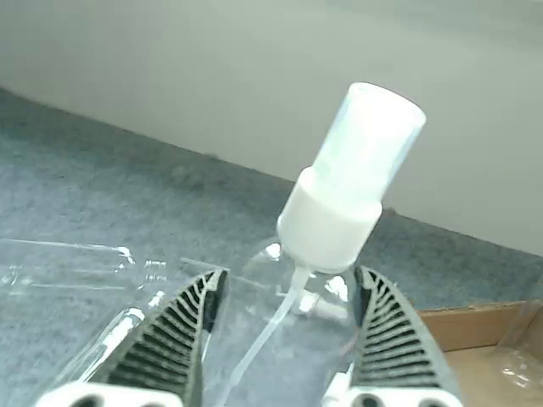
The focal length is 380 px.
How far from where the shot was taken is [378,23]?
0.396m

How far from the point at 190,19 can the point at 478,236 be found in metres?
0.433

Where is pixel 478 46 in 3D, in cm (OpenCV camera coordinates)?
(19.0, -15.3, 37.2)

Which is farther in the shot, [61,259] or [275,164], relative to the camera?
[275,164]

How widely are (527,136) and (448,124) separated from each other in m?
0.076

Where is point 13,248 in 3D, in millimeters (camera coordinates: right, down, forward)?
(-224, 37, 321)

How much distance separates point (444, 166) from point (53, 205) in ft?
1.363

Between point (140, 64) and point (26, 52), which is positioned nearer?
point (140, 64)

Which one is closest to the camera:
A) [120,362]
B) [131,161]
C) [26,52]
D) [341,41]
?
[120,362]

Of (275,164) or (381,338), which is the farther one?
(275,164)

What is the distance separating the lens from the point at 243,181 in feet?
1.606

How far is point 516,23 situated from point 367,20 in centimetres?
13.7

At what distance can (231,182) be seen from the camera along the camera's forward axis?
0.480 metres

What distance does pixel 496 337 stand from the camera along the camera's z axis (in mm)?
299

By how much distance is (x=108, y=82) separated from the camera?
54.7 cm

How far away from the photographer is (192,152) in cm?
53.8

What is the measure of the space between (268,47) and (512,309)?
1.182ft

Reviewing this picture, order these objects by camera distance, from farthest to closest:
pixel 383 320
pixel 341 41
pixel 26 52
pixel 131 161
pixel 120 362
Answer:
pixel 26 52, pixel 131 161, pixel 341 41, pixel 383 320, pixel 120 362

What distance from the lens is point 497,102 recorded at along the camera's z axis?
387mm

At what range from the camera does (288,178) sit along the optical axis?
1.675ft

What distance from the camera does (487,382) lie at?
0.275m

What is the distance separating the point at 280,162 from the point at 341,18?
0.184 m

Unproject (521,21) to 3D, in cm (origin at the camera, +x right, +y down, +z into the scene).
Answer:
(22.0, -16.8, 35.0)
